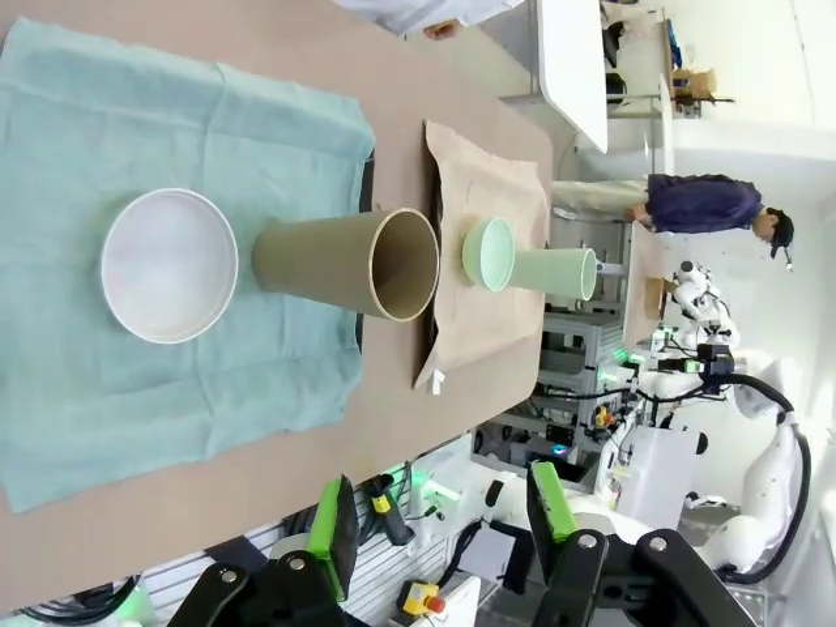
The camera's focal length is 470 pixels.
(1) Sweeping a sheet leftward across the whole view, which ends up covered first: the tan-brown cup at (387, 267) or the tall handleless mint green cup at (564, 271)?
Solution: the tall handleless mint green cup
(2) An arm moving in from the image's right side grabs the first object it reaches horizontally. Which is it, the tall handleless mint green cup at (564, 271) or the tan-brown cup at (387, 267)?
Solution: the tall handleless mint green cup
(3) If the tan-brown cup at (387, 267) and the tall handleless mint green cup at (564, 271) swapped places, would the tan-brown cup at (387, 267) look bigger to the camera afterward?
Solution: no
